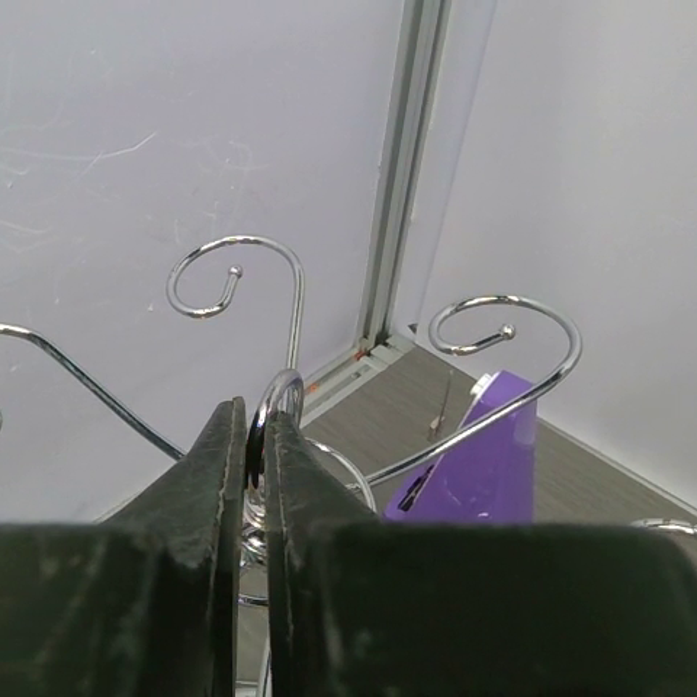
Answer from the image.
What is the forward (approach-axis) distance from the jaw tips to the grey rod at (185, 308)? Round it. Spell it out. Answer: Twenty-seven centimetres.
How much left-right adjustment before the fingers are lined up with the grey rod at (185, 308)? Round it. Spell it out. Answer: Seven centimetres left.
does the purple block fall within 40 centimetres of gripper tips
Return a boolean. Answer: True
